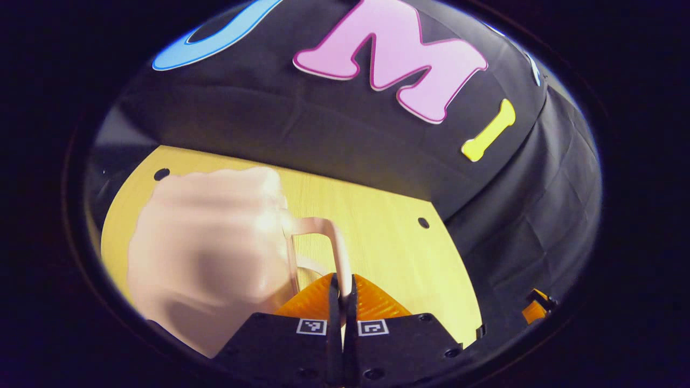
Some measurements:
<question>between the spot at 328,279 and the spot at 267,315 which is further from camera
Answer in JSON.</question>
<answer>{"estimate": "spot at 328,279"}</answer>
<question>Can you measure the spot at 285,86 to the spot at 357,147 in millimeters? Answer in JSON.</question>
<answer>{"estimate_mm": 264}</answer>
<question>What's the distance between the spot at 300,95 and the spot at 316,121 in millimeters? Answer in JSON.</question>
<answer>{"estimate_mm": 89}</answer>
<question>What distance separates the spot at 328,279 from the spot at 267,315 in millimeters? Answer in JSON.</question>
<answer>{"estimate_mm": 65}</answer>
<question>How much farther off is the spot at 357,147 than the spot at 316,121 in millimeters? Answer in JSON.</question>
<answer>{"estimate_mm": 83}</answer>
